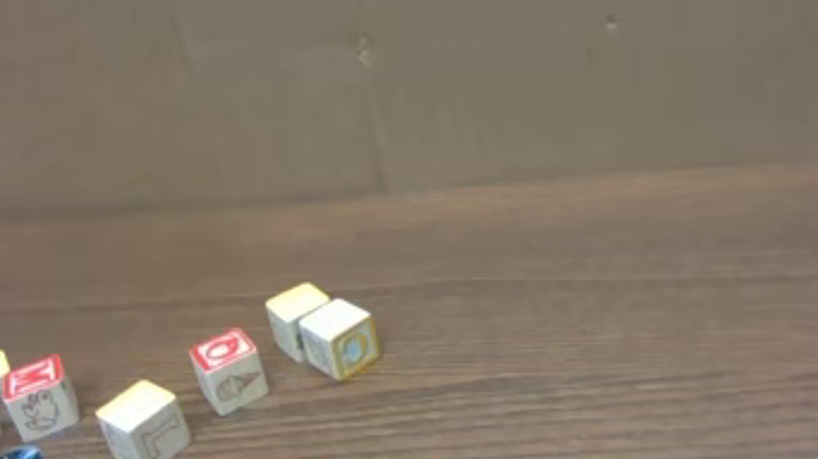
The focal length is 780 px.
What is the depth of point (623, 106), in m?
0.589
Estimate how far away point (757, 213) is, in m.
0.514
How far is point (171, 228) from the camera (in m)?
0.660
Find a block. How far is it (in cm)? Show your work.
Position in the image: (142, 424)
Opposite edges: (111, 451), (177, 404)
Size in the image = sqrt((177 - 111)^2 + (451 - 404)^2) = 81 px
True size ≈ 3.9 cm
Depth = focal length * true size / size in the image = 780 * 3.9 / 81 = 37.6 cm
